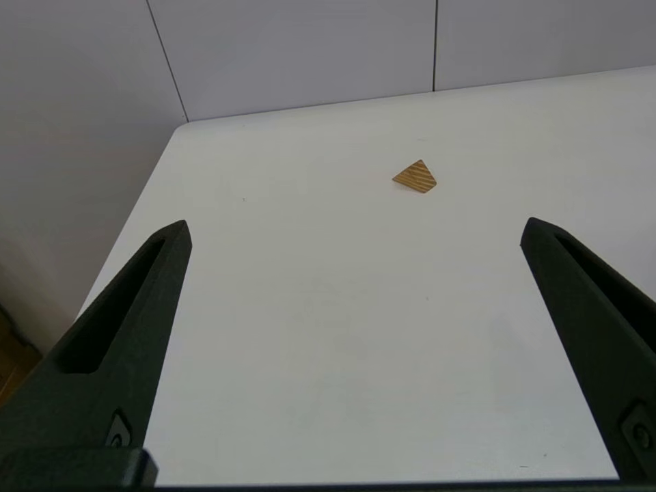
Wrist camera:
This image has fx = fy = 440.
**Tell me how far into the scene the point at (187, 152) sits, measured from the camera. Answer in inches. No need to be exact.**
25 inches

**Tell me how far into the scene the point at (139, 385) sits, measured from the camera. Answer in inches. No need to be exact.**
3 inches

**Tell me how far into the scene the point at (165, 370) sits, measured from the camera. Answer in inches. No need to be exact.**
14 inches

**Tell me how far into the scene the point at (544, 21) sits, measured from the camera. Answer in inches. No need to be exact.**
25 inches

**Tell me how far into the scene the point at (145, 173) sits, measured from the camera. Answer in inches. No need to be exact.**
31 inches

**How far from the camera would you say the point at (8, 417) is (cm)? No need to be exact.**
6 centimetres

